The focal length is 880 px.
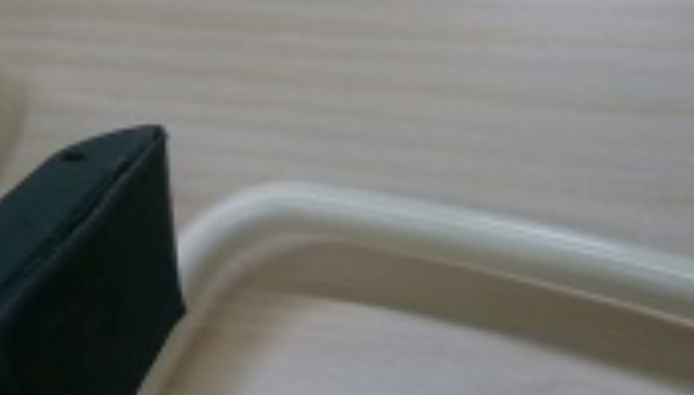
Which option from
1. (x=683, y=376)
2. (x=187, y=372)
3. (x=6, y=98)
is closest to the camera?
(x=683, y=376)

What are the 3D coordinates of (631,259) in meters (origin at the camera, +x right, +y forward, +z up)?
(0.059, 0.179, -0.013)

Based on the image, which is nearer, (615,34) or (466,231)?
(466,231)

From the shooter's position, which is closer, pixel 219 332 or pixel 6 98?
pixel 219 332

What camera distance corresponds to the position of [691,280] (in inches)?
6.85

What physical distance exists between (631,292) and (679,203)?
2.8cm

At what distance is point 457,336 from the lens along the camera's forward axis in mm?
189

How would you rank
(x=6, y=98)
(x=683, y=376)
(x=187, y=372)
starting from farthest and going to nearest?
(x=6, y=98) > (x=187, y=372) > (x=683, y=376)

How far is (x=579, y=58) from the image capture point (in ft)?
0.71

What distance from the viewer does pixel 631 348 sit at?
178 mm

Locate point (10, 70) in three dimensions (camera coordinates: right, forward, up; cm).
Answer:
(-9.8, 26.3, 3.8)

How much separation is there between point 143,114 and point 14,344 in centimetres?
17.8

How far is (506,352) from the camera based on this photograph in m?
0.18

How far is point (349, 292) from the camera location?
200mm

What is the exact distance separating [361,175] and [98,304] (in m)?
0.14

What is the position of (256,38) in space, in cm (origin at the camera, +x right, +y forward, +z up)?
(-2.5, 24.8, 4.5)

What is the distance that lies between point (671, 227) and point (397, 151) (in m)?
0.07

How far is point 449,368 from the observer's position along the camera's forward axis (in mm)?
186

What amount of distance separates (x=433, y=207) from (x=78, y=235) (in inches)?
4.85

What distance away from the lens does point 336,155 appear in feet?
0.72

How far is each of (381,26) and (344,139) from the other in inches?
1.50

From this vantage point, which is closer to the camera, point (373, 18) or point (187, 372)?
point (187, 372)

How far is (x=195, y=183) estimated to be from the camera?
226mm
